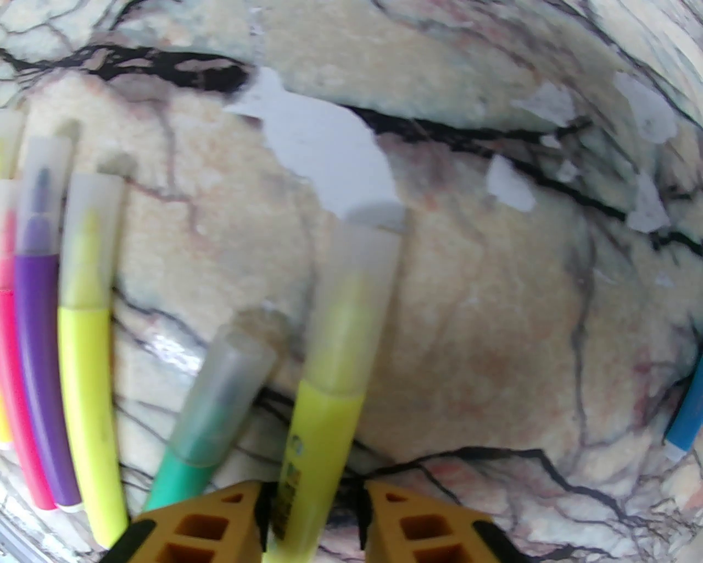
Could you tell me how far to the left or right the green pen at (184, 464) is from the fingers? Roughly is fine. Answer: left 37 millimeters
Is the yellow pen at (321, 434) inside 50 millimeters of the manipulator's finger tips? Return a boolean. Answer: true
